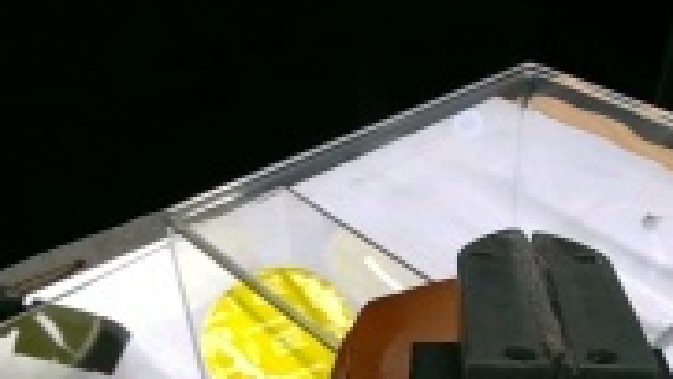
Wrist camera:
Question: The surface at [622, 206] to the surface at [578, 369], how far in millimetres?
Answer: 300

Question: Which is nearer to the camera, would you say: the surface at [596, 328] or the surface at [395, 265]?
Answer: surface at [596, 328]

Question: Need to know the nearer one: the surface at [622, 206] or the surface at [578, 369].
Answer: surface at [578, 369]

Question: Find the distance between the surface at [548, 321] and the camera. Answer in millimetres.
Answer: 89

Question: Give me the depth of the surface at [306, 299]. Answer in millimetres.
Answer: 291

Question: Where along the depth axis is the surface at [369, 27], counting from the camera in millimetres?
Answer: 1560

